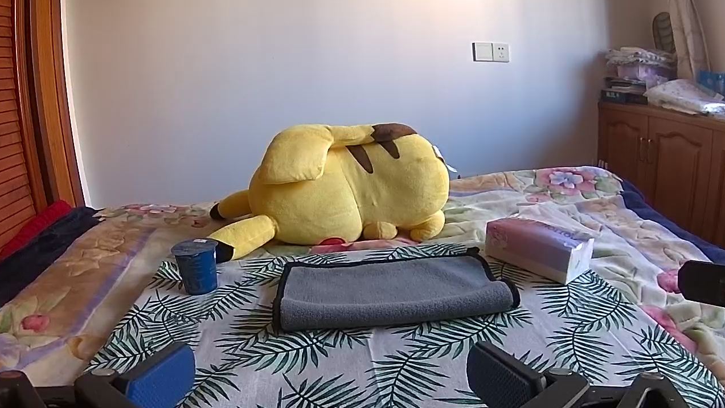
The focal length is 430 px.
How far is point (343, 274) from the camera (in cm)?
59.9
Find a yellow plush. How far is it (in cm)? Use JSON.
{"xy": [347, 189], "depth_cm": 76.9}
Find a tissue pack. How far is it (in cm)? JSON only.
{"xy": [538, 249], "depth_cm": 55.5}
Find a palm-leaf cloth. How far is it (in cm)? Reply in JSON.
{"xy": [330, 394], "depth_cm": 37.1}
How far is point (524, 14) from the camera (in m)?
1.54
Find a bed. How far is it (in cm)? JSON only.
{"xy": [615, 206], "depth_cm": 87.5}
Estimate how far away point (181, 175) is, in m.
1.78
